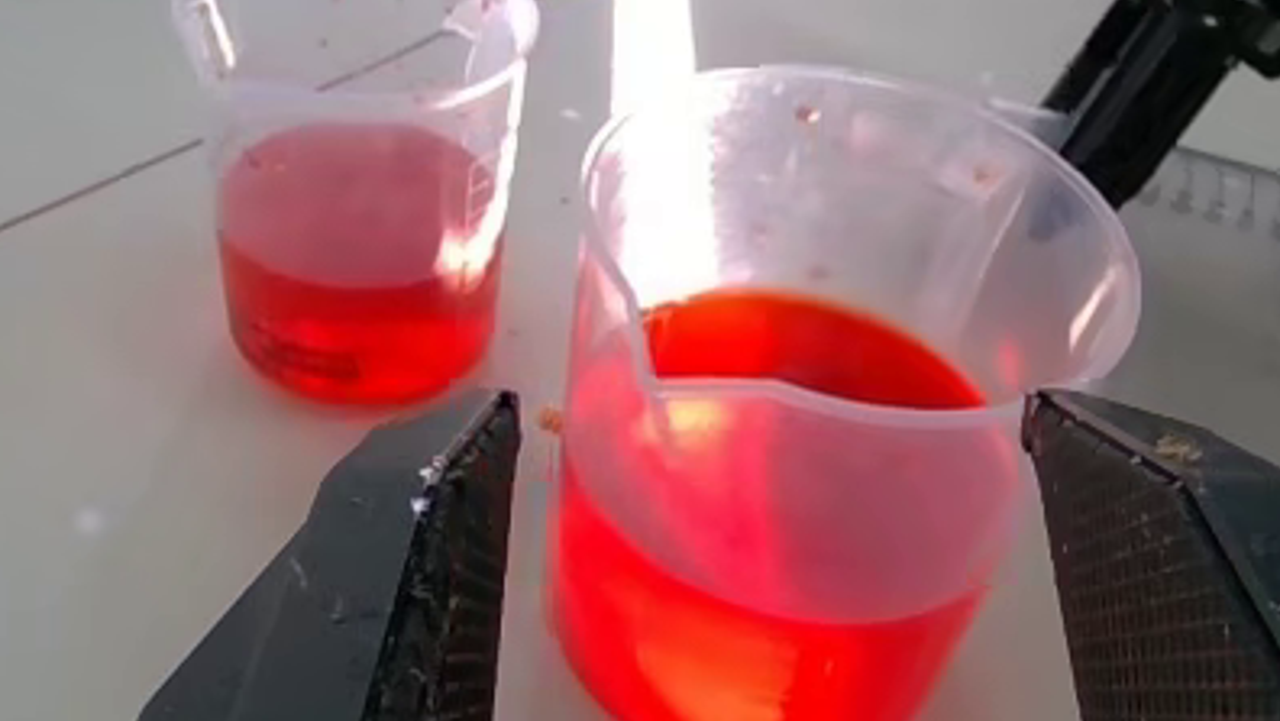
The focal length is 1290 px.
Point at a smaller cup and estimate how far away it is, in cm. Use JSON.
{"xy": [353, 153], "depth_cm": 25.9}
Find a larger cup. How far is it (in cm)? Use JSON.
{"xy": [825, 402], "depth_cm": 17.9}
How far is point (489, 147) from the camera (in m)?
0.276
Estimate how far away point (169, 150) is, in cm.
36.2
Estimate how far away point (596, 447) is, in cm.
21.6
